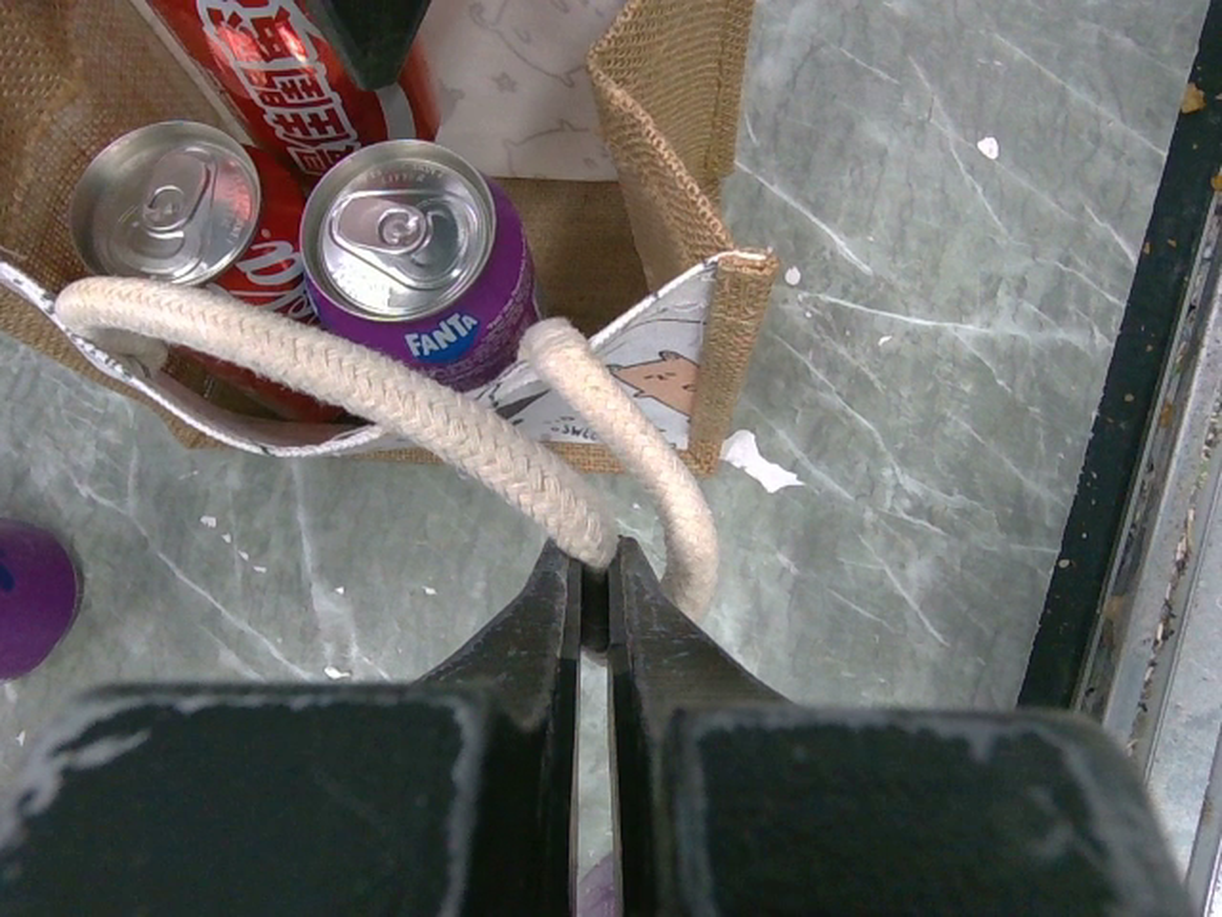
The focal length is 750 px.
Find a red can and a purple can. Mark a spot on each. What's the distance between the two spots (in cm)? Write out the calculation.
Red can: at (260, 48), depth ≈ 17.8 cm
Purple can: at (413, 247), depth ≈ 20.1 cm
Offset across the image ≈ 5.2 cm
Depth offset = 20.1 - 17.8 = 2.3 cm
Total distance = sqrt(offset across the image^2 + depth offset^2) = sqrt(5.2^2 + 2.3^2) = 5.7 cm
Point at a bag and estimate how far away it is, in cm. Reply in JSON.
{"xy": [86, 71], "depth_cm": 20.5}
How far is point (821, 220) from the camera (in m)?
0.322
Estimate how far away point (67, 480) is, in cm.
31.3
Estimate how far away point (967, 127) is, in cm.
32.8
